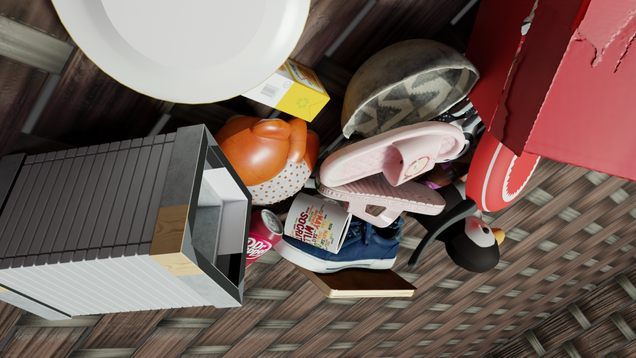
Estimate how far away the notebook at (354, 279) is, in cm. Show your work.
Opposite edges: (294, 263), (416, 289)
Real size parallel to the image plane ≈ 24.1 cm
Size in pixels = sqrt((416 - 294)^2 + (289 - 263)^2) = 125 px
Focal length ≈ 460 px
Depth = focal length * real size / size in pixels = 460 * 24.1 / 125 = 88.7 cm
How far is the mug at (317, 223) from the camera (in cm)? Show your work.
Opposite edges: (289, 210), (347, 232)
Real size parallel to the image plane ≈ 10.2 cm
Size in pixels = sqrt((347 - 289)^2 + (232 - 210)^2) = 62 px
Depth = focal length * real size / size in pixels = 460 * 10.2 / 62 = 75.7 cm
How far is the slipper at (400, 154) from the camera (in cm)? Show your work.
Opposite edges: (321, 183), (463, 133)
Real size parallel to the image plane ≈ 21.4 cm
Size in pixels = sqrt((463 - 321)^2 + (183 - 133)^2) = 151 px
Depth = focal length * real size / size in pixels = 460 * 21.4 / 151 = 65.2 cm
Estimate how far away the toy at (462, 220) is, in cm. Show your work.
Opposite edges: (408, 261), (499, 260)
Real size parallel to the image plane ≈ 17.4 cm
Size in pixels = sqrt((499 - 408)^2 + (261 - 260)^2) = 91 px
Depth = focal length * real size / size in pixels = 460 * 17.4 / 91 = 88.0 cm
